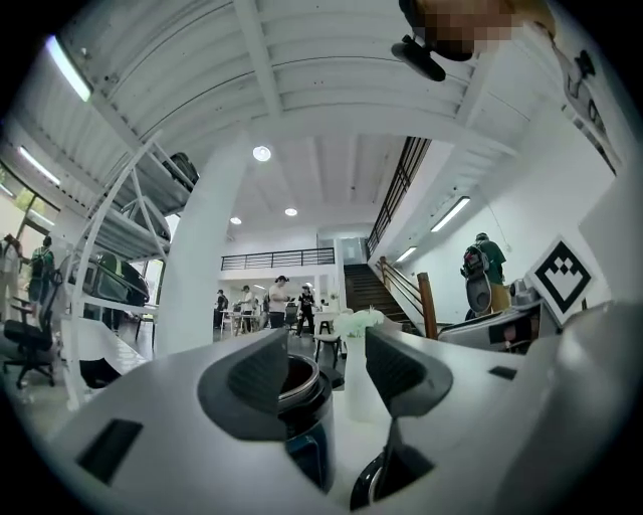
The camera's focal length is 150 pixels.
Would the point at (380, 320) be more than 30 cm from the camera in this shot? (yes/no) Yes.
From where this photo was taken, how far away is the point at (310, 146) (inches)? I'd say 172.3 in.
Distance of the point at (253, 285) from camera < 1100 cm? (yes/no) Yes.
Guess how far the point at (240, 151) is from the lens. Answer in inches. The camera is 42.5 in from the point at (240, 151).
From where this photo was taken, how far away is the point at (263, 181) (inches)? 207.8 in or so.
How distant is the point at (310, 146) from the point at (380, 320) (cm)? I'd say 557.2 cm.
